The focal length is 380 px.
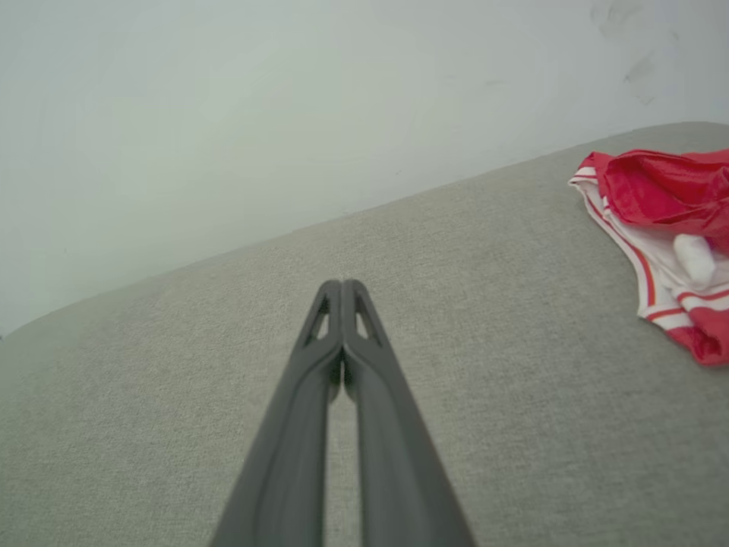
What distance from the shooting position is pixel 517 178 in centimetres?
40.4

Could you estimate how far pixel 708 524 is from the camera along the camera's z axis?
14.3 centimetres

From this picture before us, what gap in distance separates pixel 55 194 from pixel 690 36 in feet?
3.505

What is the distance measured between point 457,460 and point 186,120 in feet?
2.045

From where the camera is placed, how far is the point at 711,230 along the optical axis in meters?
0.199

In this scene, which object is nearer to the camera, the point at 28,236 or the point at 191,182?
the point at 191,182

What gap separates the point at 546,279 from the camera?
25.9 cm

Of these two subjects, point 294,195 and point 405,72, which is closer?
point 405,72

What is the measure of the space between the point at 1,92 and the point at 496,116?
0.823 meters

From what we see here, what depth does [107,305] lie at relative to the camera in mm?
500

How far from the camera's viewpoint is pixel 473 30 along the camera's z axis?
1.665 feet

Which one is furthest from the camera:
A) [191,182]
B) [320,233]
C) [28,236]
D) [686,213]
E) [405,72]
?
[28,236]

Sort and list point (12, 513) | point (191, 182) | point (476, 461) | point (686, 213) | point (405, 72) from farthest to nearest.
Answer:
1. point (191, 182)
2. point (405, 72)
3. point (12, 513)
4. point (686, 213)
5. point (476, 461)

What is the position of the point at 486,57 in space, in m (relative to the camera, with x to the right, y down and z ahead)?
(0.171, -0.306, 0.525)

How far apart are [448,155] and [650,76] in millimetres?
295

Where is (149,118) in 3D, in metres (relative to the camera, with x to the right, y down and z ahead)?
(-0.356, -0.257, 0.580)

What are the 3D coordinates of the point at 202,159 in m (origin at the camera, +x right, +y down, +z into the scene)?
(-0.280, -0.198, 0.612)

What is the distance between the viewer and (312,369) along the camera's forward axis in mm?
71

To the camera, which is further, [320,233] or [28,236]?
[28,236]

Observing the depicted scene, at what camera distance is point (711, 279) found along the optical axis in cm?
20.0

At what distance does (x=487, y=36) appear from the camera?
1.678ft

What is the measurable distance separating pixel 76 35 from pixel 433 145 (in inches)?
22.85

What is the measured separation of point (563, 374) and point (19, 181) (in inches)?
36.30
